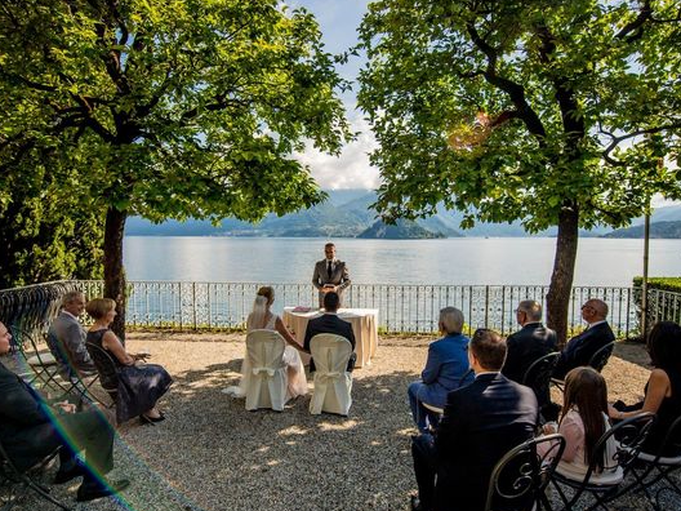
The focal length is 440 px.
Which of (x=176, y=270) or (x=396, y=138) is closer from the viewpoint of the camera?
(x=396, y=138)

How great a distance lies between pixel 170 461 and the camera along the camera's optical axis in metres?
4.67

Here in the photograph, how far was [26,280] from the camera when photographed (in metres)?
11.2

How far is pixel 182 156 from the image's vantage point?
724 cm

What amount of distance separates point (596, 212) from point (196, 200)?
7453mm

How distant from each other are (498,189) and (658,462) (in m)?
4.13

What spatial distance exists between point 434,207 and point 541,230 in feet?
6.58

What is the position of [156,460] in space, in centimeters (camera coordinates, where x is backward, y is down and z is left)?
(-469, 221, 199)

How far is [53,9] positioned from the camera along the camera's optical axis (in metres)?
6.34

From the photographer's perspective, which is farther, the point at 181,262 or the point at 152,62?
the point at 181,262

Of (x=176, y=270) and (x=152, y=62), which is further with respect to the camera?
(x=176, y=270)

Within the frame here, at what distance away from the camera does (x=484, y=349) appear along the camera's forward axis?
9.99ft

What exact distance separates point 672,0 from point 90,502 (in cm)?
1099

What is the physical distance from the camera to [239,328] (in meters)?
11.7

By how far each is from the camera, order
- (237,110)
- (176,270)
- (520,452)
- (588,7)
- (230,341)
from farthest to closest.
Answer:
(176,270), (230,341), (237,110), (588,7), (520,452)

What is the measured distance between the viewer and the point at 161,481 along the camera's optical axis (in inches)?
167

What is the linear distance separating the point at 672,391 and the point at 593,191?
14.2ft

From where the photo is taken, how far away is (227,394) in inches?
268

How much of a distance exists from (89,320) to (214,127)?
9.01m

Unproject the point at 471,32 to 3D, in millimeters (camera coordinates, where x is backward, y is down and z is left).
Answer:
(-7432, -3750, -2203)

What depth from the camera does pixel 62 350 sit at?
17.5 feet

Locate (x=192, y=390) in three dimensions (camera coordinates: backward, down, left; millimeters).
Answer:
(-6996, 2170, 2381)

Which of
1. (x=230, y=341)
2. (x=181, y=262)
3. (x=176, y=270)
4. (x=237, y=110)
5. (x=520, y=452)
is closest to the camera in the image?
(x=520, y=452)
